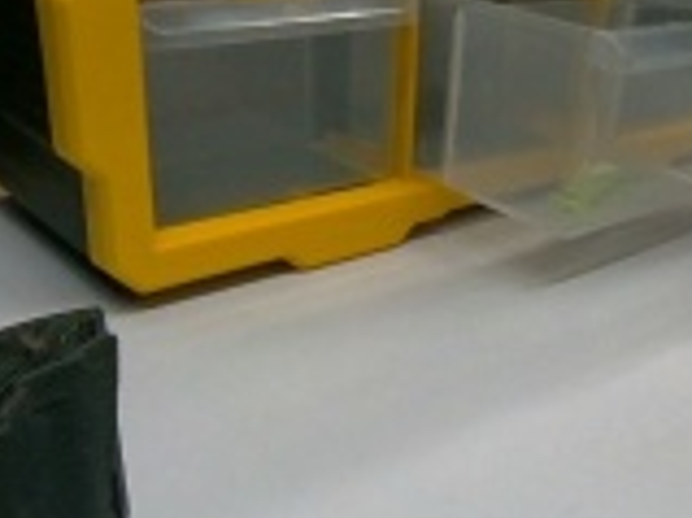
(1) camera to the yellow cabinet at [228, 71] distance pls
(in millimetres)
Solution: Roughly 353 mm from the viewpoint.
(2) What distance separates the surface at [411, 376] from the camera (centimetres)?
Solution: 31.3 cm from the camera.
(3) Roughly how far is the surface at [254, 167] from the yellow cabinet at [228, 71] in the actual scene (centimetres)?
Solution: roughly 3.9 cm
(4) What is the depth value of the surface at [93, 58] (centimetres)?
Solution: Approximately 31.0 cm.
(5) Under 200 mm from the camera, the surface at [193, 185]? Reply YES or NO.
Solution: NO
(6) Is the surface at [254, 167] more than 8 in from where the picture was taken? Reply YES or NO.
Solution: YES
